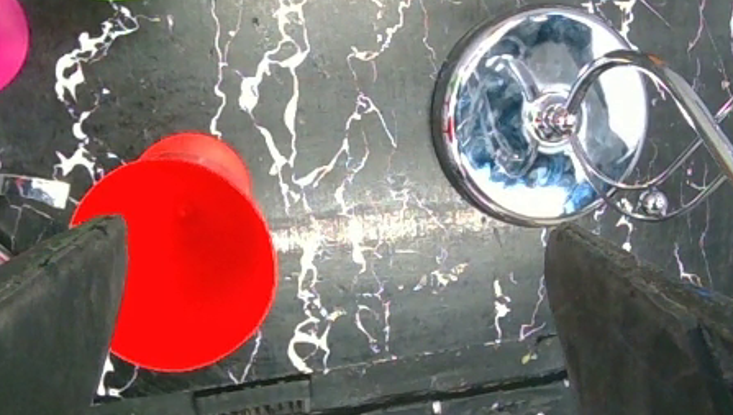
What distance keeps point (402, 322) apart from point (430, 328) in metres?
0.02

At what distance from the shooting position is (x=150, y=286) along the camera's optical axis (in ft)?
0.94

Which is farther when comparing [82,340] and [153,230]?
[153,230]

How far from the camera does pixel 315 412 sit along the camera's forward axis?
484 mm

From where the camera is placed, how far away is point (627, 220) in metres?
0.50

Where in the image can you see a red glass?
(191, 261)

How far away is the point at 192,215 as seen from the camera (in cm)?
28.9

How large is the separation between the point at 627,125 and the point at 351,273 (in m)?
0.20

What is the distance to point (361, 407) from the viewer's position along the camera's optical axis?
490mm

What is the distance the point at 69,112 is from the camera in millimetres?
412

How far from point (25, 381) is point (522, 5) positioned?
16.40 inches

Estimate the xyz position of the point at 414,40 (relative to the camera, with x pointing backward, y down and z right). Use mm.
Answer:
(-448, -107, 30)

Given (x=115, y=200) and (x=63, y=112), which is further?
(x=63, y=112)

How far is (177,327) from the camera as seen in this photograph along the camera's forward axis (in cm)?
28.8

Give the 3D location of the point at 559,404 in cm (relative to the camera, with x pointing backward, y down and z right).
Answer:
(-52.2, 14.0, 13.8)

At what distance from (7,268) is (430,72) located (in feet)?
1.21

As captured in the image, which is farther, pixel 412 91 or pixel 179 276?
pixel 412 91

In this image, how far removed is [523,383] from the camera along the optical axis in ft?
1.69
